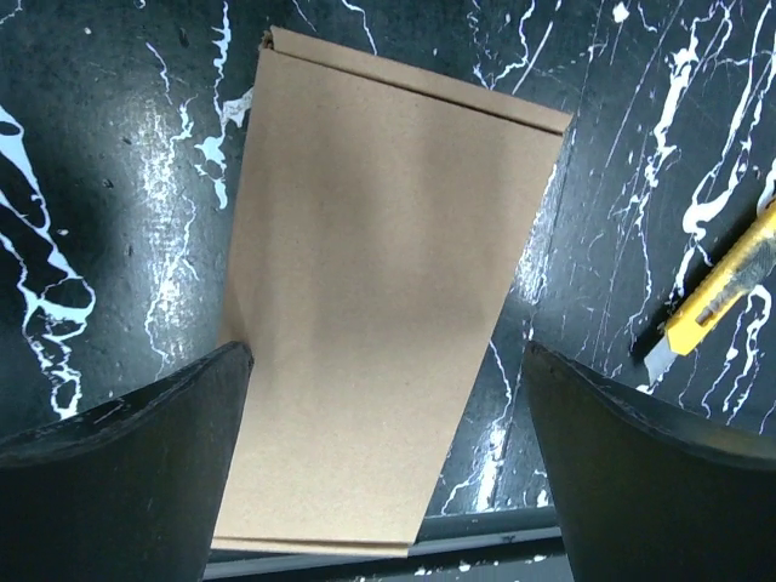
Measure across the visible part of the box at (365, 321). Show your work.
Real span ≈ 9.0 cm
Endpoints: (227, 281), (483, 356)
Span in the image = √((483 - 227)² + (356 - 281)²) = 267 px
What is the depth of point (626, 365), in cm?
25.3
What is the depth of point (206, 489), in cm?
11.5
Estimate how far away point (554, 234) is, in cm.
21.5
